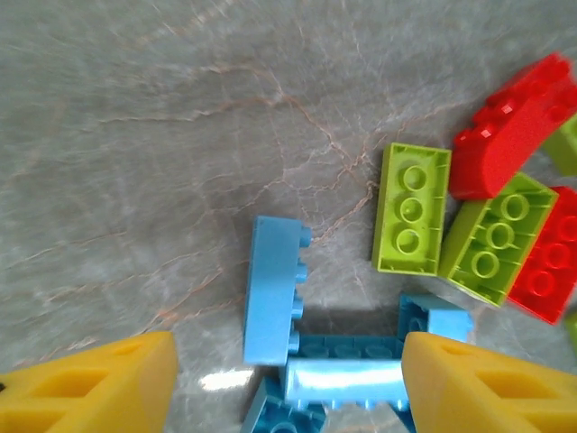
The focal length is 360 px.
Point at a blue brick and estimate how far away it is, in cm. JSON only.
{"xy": [277, 268], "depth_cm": 15.2}
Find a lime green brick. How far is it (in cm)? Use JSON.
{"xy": [560, 144], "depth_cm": 18.6}
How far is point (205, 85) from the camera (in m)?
0.176
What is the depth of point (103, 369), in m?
0.070
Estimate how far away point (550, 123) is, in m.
0.165
